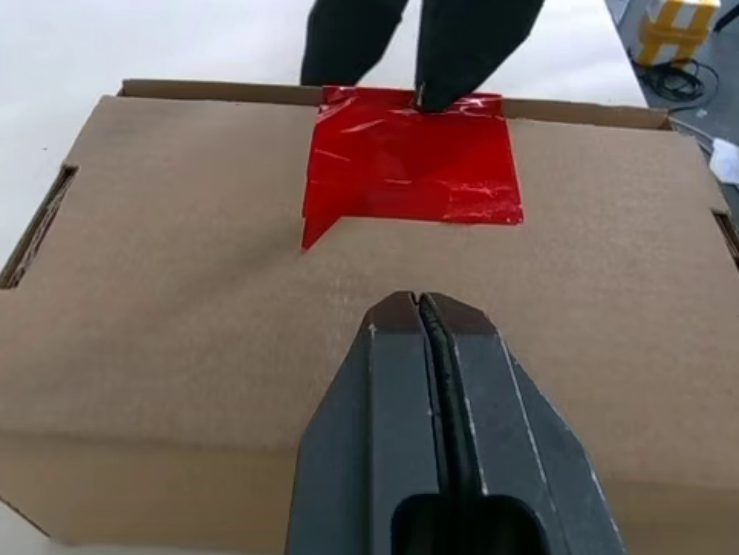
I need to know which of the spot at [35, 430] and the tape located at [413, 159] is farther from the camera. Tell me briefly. The tape located at [413, 159] is further.
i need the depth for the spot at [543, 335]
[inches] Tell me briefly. 4.2 inches from the camera.
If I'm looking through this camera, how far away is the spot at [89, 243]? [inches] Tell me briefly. About 4.7 inches from the camera.
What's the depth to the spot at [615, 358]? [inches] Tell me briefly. The spot at [615, 358] sits about 4.1 inches away.
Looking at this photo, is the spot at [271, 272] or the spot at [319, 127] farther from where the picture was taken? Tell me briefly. The spot at [319, 127].
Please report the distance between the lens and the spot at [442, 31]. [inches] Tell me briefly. The camera is 5.3 inches from the spot at [442, 31].
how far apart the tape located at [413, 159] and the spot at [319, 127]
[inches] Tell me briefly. It comes to 1.0 inches.
